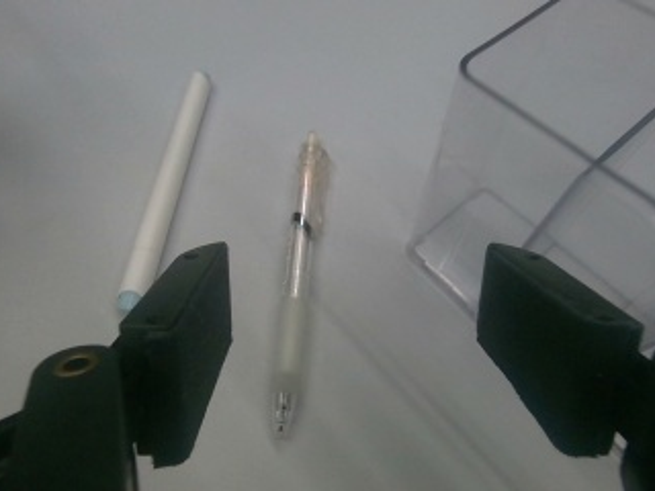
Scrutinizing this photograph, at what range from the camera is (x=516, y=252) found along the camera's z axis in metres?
0.094

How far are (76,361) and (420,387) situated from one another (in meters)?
0.142

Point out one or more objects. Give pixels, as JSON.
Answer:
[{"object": "clear pen", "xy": [299, 277]}]

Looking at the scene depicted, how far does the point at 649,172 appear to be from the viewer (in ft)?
0.771

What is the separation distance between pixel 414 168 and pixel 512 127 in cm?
11.6

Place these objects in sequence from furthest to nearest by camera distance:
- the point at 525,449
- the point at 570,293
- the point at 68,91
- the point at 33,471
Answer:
the point at 68,91 > the point at 525,449 > the point at 570,293 > the point at 33,471

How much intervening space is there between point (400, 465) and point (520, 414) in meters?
0.051

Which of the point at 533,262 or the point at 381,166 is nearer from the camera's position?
the point at 533,262

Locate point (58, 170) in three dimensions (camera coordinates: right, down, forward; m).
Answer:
(-0.145, -0.040, 0.231)

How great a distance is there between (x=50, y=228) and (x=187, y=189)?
70 millimetres

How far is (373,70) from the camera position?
271mm

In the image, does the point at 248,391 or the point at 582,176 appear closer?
the point at 582,176

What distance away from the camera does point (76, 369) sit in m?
0.063

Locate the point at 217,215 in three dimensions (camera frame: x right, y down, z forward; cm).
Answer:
(-5.4, -1.5, 21.8)

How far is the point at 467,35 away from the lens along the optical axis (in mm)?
288

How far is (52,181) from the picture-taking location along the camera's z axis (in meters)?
0.228

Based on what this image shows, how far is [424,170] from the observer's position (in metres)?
0.233

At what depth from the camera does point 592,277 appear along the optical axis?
0.127 meters
